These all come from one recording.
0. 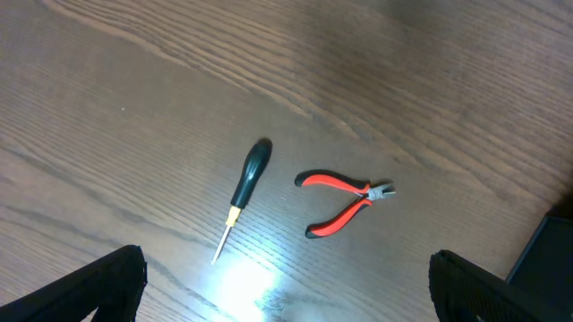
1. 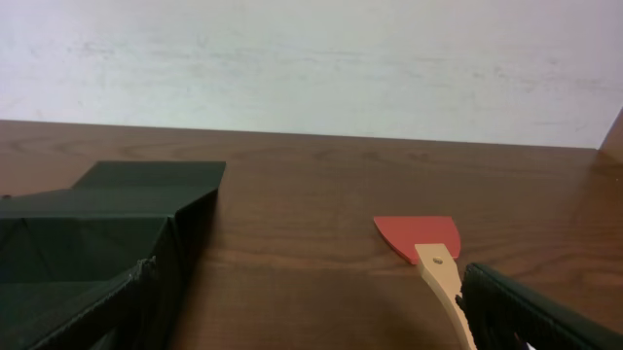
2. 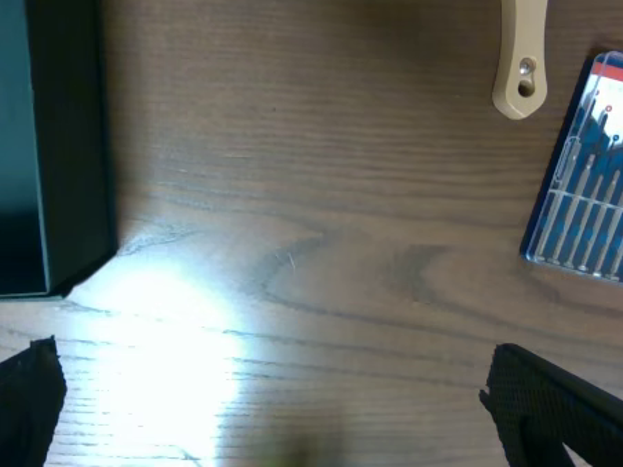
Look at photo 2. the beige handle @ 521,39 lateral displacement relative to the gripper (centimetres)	right 14
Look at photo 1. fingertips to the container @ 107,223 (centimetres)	24
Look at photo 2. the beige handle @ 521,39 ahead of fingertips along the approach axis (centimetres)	20
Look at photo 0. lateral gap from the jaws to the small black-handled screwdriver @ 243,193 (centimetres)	left 5
